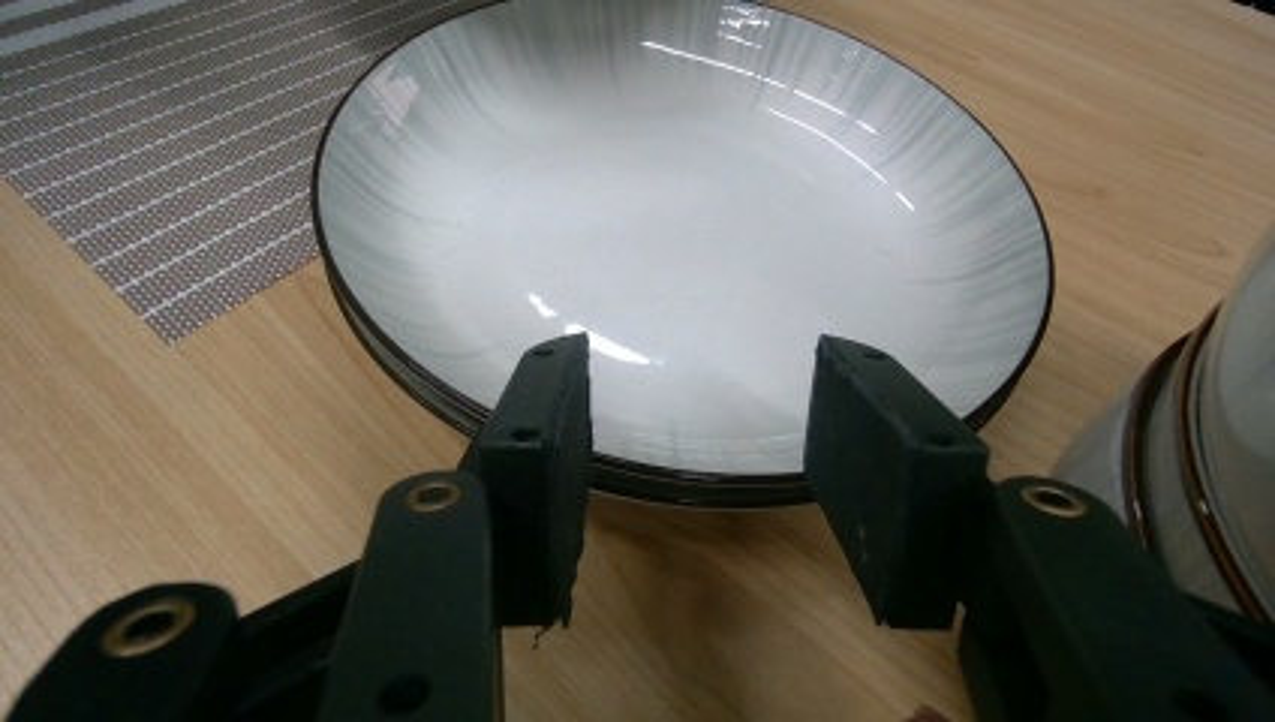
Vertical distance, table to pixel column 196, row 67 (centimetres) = 0.0
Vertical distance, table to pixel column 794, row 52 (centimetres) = 3.3
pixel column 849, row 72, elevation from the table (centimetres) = 3.4
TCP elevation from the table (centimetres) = 4.6
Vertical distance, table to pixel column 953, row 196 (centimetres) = 2.8
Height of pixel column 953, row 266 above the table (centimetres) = 2.3
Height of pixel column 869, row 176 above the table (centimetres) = 1.8
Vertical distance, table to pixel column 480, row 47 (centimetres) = 3.4
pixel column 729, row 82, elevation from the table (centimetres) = 2.2
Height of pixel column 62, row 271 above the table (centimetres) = 0.0
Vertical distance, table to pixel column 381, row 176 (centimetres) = 2.9
